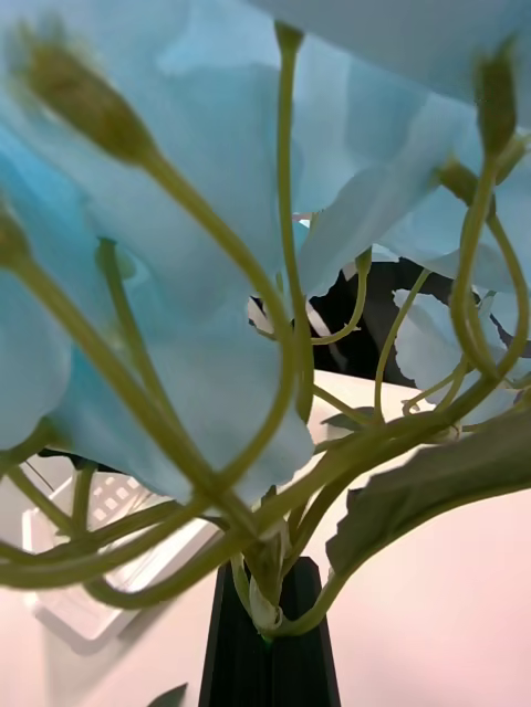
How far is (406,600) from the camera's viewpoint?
0.392 m

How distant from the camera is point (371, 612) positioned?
1.315 feet

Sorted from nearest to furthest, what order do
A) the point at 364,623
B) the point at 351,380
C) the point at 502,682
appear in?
the point at 502,682 < the point at 364,623 < the point at 351,380

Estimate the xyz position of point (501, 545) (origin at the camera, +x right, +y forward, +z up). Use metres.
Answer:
(0.216, 0.385, -0.171)

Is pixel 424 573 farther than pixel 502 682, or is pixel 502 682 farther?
pixel 424 573

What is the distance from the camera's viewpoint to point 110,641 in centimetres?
51.7

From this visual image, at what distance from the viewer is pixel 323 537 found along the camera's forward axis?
1.624 ft

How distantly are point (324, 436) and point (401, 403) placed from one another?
0.118 meters

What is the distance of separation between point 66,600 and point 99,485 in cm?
22.3

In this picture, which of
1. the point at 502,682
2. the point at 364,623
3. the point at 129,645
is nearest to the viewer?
the point at 502,682

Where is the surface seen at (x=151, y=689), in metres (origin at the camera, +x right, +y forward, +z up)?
(-0.117, 0.461, -0.360)

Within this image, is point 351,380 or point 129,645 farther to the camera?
point 351,380

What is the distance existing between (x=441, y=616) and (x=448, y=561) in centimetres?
5.0

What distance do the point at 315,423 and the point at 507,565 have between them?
33.6cm

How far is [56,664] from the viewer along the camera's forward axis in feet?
1.855

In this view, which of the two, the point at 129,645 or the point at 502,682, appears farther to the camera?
the point at 129,645

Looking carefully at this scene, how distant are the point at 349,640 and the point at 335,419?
276 millimetres

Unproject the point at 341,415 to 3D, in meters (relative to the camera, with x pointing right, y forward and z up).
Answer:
(0.114, 0.610, -0.085)

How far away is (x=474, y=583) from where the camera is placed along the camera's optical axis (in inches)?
14.67

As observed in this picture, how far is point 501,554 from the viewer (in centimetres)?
38.0

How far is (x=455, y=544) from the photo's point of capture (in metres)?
0.409

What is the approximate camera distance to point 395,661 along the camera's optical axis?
35.9 cm

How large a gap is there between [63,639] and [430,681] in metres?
0.400
